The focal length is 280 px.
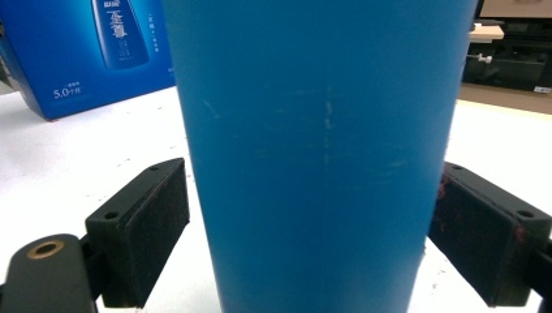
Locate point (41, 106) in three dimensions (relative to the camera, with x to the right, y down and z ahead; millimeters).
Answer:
(-302, -64, 361)

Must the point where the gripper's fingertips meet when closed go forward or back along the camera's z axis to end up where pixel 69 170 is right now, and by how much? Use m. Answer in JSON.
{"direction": "forward", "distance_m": 0.152}

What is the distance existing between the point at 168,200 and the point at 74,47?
0.397 meters

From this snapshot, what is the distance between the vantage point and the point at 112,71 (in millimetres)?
411

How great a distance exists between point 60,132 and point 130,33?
0.174 metres

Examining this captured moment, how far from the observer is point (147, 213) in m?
0.071

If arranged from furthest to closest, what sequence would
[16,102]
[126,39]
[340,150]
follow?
1. [16,102]
2. [126,39]
3. [340,150]

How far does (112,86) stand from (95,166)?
19.9 cm

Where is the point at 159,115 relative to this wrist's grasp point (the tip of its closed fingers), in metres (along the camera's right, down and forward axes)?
(-0.163, -0.060, 0.262)

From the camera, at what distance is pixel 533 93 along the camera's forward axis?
74.79 inches

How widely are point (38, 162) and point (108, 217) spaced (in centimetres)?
29.3

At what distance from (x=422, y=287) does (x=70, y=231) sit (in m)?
0.225

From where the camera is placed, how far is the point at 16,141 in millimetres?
325

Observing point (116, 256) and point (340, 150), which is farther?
point (116, 256)

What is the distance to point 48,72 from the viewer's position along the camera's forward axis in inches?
13.98

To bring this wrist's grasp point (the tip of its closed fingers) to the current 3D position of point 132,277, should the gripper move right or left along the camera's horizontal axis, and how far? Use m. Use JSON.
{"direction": "left", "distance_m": 0.042}

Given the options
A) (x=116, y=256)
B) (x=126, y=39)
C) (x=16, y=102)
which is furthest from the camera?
(x=16, y=102)

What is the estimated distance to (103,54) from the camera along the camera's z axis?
1.294 ft

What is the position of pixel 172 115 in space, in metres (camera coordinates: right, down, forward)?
(-0.136, -0.053, 0.373)

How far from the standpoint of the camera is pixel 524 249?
6.2 cm

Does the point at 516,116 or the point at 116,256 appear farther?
the point at 516,116

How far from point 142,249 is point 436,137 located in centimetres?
6.6

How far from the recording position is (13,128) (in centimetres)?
35.9

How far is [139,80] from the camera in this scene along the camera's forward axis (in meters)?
0.446

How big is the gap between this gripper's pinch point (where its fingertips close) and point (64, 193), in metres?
0.221

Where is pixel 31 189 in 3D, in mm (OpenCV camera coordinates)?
(-208, 29, 239)

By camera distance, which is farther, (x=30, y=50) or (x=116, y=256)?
(x=30, y=50)
